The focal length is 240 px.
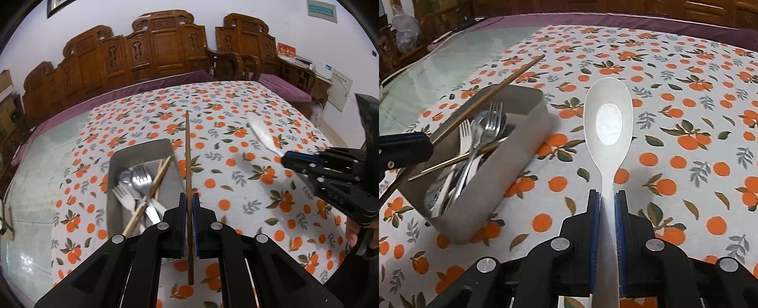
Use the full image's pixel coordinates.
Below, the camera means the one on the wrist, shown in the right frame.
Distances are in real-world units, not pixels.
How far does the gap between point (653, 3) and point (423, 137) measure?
1.248m

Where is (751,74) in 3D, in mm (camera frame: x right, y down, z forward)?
(358, -155, 347)

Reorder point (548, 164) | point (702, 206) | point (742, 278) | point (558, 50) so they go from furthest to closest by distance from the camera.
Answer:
point (558, 50)
point (548, 164)
point (702, 206)
point (742, 278)

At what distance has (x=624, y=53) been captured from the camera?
46.3 cm

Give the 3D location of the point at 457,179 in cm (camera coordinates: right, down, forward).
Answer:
(-14.3, 3.3, 27.9)

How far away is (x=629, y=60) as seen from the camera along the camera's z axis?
436 mm

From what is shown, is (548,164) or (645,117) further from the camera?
(645,117)

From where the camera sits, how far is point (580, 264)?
0.247 feet

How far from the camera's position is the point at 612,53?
46.8 centimetres

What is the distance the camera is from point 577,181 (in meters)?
0.258

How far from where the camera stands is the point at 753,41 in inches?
27.25

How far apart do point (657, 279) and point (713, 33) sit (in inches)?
42.19

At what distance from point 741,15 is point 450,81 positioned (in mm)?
1230

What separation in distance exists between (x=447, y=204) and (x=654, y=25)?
103.5 cm

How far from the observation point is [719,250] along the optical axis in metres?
0.169

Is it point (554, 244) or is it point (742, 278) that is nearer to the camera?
point (742, 278)

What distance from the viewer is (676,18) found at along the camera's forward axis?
960 mm
